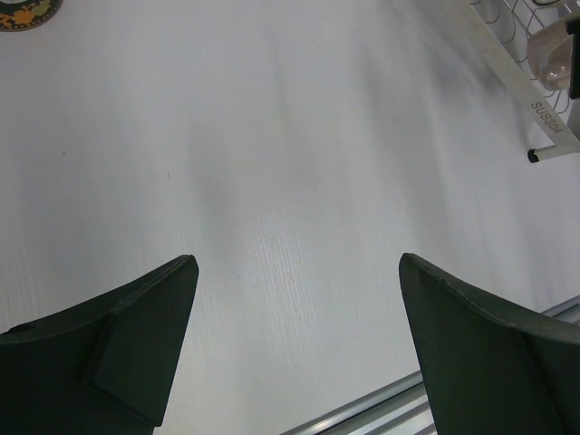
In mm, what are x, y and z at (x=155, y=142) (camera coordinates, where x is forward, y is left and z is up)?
(328, 129, 70)

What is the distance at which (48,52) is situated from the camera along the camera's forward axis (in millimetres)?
297

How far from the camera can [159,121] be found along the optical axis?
33.1 cm

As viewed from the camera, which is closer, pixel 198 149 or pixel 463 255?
pixel 198 149

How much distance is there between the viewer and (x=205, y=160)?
0.35m

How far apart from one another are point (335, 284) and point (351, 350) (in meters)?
0.08

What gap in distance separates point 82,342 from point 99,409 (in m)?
0.02

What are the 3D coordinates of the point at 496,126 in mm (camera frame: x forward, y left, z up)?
(547, -314, 143)

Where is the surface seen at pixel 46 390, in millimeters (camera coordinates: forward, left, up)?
(64, 45, -31)

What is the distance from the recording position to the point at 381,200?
1.430ft

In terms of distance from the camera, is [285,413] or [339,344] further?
[339,344]

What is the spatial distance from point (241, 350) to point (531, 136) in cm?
57.3

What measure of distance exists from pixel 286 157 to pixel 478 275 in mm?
327

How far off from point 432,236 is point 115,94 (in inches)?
15.75

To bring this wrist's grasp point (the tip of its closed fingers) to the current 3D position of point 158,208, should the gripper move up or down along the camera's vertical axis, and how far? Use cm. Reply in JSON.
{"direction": "up", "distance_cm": 2.8}

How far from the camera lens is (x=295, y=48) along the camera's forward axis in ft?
1.32

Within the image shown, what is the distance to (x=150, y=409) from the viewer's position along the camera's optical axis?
0.346ft

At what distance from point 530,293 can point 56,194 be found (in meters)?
0.64

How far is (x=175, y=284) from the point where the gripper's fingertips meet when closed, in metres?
0.05

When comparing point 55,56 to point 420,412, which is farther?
point 420,412

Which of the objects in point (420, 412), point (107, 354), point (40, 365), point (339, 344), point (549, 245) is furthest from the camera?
point (549, 245)

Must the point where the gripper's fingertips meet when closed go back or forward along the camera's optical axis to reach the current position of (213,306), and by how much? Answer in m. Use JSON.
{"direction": "forward", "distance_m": 0.188}

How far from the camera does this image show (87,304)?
3.65 inches

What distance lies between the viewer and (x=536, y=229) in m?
0.57

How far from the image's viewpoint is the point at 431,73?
1.625 feet

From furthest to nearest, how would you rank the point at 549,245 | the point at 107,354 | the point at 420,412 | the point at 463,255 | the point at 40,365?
1. the point at 549,245
2. the point at 463,255
3. the point at 420,412
4. the point at 107,354
5. the point at 40,365

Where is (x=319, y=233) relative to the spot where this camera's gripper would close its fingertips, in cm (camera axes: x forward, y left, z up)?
(24.5, -2.7, 0.2)
